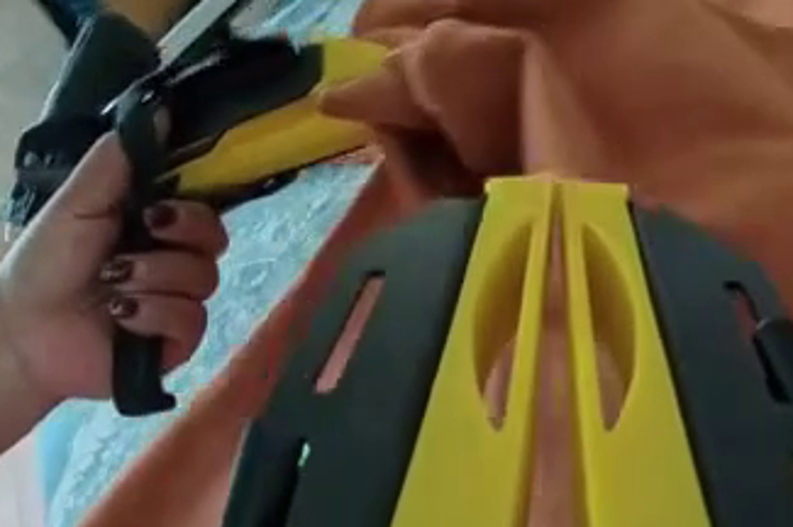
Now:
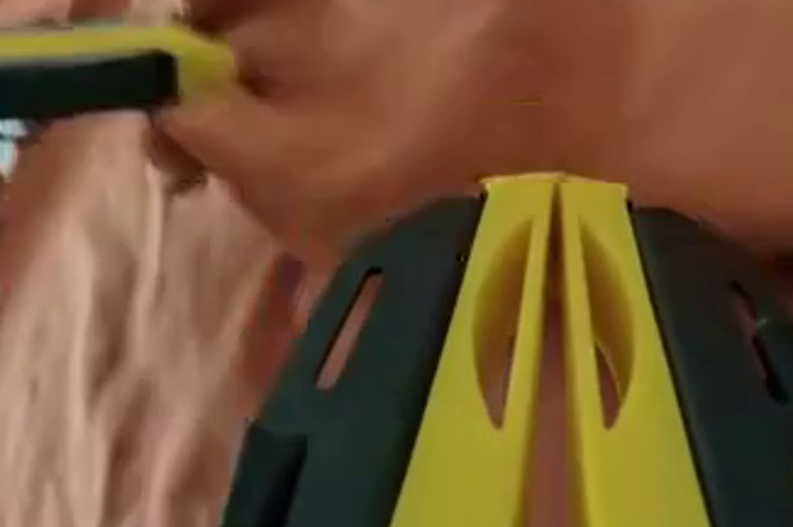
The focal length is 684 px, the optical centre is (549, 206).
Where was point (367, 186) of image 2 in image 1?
out of view
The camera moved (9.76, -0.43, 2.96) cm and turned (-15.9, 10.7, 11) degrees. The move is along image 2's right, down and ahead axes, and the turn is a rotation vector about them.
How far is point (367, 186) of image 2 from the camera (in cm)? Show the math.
Match in image 1: out of view, so can't triangulate
Estimated depth ≈ 18.9 cm
